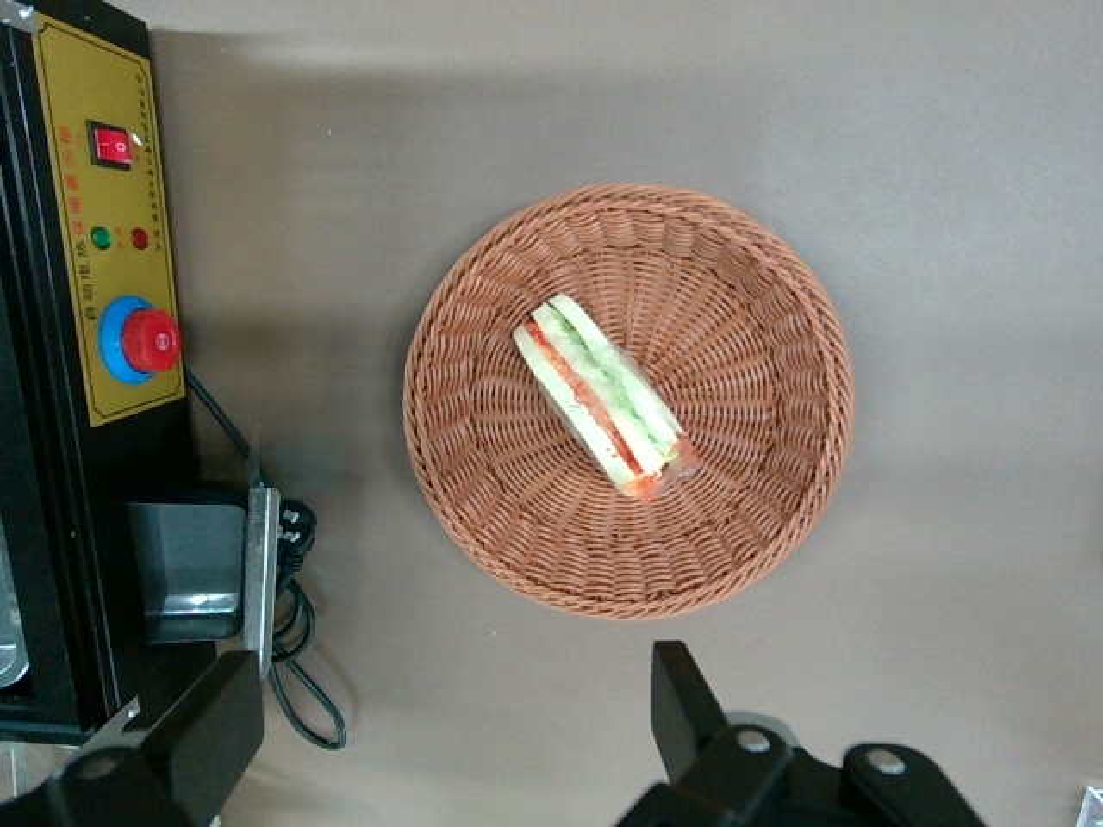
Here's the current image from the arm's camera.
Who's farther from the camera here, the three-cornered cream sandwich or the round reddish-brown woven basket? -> The round reddish-brown woven basket
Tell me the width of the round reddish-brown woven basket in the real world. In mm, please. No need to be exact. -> Around 291 mm
